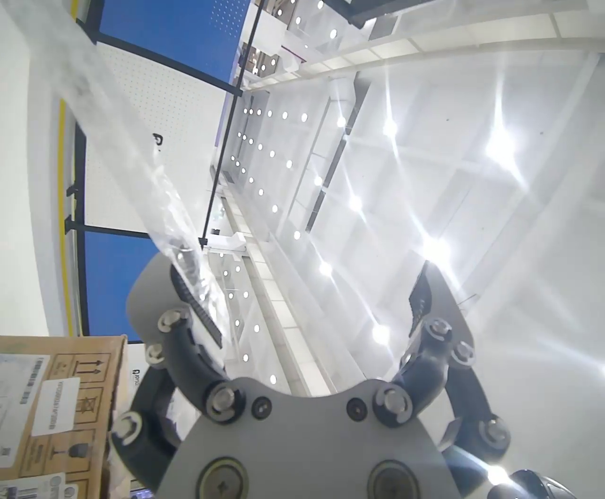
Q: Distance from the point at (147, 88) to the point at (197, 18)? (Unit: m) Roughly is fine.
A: 0.7 m.
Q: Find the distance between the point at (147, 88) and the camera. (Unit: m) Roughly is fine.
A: 1.6 m.
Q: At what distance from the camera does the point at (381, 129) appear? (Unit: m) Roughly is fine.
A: 5.0 m.
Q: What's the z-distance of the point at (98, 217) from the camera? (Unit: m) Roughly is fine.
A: 1.9 m.
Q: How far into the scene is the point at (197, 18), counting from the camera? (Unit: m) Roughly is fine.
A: 1.6 m.
